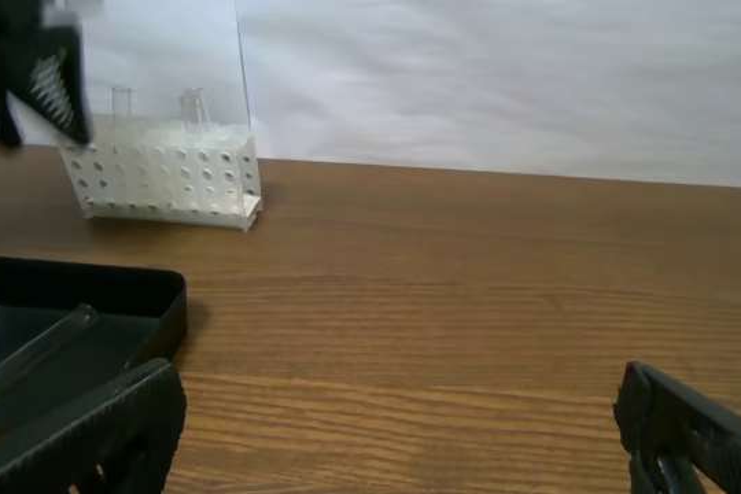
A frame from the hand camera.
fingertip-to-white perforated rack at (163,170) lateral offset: left 236mm
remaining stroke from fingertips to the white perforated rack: 345mm
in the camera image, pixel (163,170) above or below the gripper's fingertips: above
